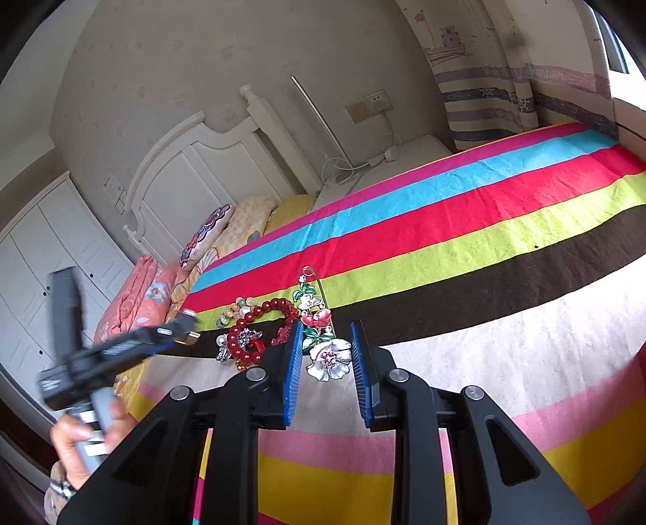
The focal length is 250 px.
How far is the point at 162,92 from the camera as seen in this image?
31.83 inches

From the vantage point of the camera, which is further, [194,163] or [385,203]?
[194,163]

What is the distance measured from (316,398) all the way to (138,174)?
1.59m

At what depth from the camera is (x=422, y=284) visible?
0.17m

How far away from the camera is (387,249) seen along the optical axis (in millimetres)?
222

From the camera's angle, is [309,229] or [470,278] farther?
[309,229]

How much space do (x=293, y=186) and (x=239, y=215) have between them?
269mm

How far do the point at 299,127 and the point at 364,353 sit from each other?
101.6 centimetres

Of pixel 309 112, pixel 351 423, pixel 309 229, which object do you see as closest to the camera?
pixel 351 423

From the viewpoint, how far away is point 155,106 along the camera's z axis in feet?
2.81

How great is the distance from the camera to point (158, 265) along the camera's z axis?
113.6 cm

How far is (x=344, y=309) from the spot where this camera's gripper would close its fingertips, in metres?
0.07

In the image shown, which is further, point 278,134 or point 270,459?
point 278,134

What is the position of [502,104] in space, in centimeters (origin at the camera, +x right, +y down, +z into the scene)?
(43.8, -40.3, 39.7)

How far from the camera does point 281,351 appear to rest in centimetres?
9.4

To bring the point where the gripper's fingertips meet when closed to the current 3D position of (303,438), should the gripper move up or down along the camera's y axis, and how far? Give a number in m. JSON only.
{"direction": "down", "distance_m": 0.070}

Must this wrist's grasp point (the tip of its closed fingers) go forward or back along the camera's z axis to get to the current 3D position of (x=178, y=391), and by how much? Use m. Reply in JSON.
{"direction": "back", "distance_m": 0.064}

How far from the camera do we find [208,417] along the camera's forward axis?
0.205 feet

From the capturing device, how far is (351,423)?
123 millimetres

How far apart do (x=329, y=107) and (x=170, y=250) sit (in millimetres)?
1382

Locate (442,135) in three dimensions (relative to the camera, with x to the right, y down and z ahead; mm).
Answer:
(459, -519, 797)

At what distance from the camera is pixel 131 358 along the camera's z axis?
12.7 centimetres

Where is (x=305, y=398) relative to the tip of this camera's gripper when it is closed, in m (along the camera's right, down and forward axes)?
(-0.015, 0.053, 0.024)

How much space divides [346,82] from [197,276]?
96.1 cm

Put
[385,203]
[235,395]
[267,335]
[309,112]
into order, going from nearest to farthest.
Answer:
[235,395], [267,335], [385,203], [309,112]

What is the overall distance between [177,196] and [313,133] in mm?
846

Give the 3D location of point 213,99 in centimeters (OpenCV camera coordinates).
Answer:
(-49.3, -74.5, 84.1)
